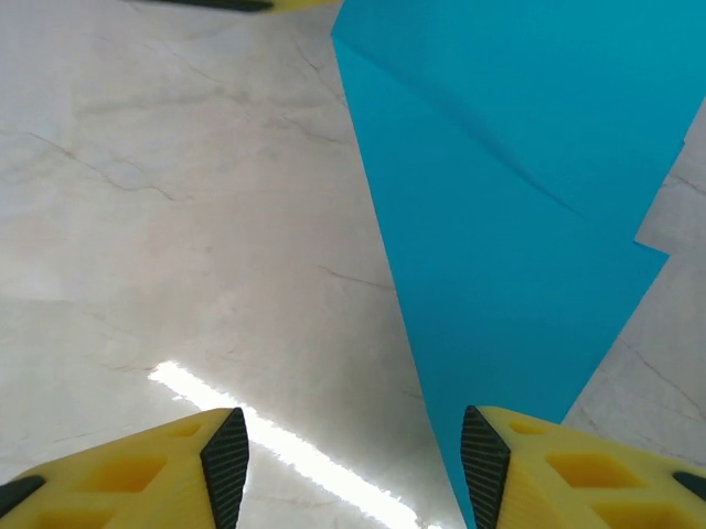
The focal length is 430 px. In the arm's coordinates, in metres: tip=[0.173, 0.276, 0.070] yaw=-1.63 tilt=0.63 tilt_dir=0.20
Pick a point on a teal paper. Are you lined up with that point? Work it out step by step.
Teal paper: at (521, 129)
Going straight down, the gripper lands at: (385, 393)
Gap right in the picture ≈ 0.050 m
Gap up in the picture ≈ 0.090 m
Picture right, in the arm's axes = (cos(yaw), sin(yaw)) = (cos(-1.63), sin(-1.63)) = (-0.059, -0.998)
Picture up, in the arm's axes = (-sin(yaw), cos(yaw)) = (0.998, -0.059)
Move = gap right · picture right + gap up · picture up = 0.050 · (-0.059, -0.998) + 0.090 · (0.998, -0.059) = (0.087, -0.055) m
Target = tip + move = (0.173, 0.276) + (0.087, -0.055) = (0.260, 0.221) m
Length of the move = √(0.087² + (-0.055)²) = 0.103 m
Lined up (within 0.02 m)? 0.103 ≥ 0.02, so no
